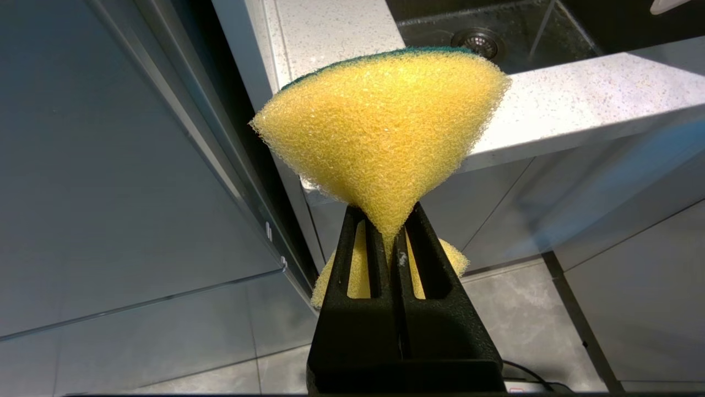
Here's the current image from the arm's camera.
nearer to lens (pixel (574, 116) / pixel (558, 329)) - pixel (574, 116)
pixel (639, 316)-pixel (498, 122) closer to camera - pixel (498, 122)
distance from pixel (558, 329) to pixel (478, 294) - 24.2 cm
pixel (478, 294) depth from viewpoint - 110.2 cm
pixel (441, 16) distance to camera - 82.3 cm
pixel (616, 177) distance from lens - 59.4 cm
